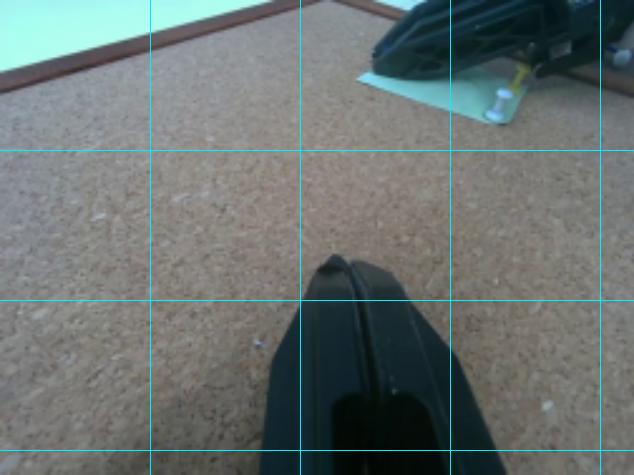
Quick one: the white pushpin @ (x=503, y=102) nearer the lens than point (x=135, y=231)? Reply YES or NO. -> NO
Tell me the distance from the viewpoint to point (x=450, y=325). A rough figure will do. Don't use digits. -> ten centimetres
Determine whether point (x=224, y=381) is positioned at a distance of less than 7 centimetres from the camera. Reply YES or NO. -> NO
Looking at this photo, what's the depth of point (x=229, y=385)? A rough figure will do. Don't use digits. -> nine centimetres
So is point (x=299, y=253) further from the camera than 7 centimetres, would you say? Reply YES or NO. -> YES
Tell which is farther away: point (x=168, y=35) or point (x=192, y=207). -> point (x=168, y=35)
